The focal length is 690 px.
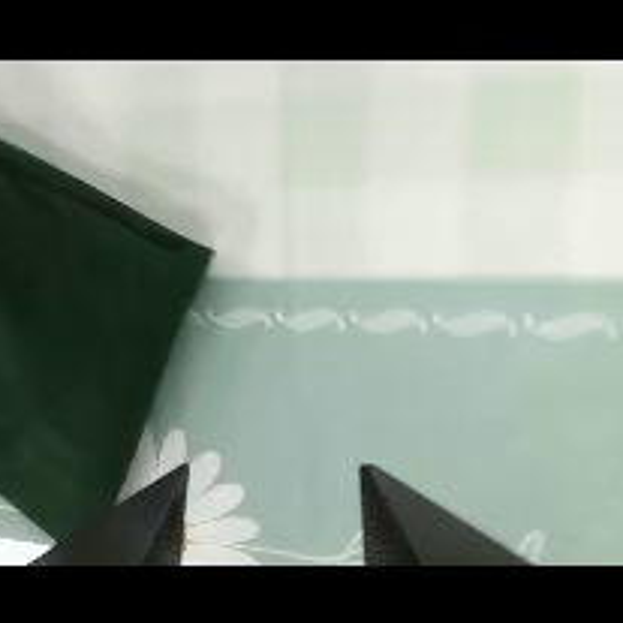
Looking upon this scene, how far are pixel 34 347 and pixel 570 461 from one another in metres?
0.27

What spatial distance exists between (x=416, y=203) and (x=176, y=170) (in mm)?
114

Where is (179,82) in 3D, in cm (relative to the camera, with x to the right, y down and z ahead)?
(-6.0, -10.4, 31.6)

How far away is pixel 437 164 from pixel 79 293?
18.4cm

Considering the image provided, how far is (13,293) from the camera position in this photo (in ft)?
1.16

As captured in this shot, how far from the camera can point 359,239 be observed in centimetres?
29.9

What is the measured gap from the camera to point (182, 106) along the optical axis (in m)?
0.32

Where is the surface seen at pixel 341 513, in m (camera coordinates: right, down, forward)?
(0.014, 0.095, 0.323)

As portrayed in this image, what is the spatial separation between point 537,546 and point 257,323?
6.11 inches

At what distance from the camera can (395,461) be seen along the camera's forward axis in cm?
30.9

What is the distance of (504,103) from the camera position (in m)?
0.27

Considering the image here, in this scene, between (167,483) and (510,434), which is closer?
(167,483)

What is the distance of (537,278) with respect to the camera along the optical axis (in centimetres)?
27.6

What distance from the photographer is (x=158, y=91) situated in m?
0.32

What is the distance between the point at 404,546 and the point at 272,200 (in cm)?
19.0

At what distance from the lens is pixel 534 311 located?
0.28m

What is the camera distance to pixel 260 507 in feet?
1.11

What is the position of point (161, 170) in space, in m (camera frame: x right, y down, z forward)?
(-0.071, -0.067, 0.326)

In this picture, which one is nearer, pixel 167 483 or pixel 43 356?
pixel 167 483

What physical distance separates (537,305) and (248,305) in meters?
0.13

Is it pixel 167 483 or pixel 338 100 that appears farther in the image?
pixel 338 100
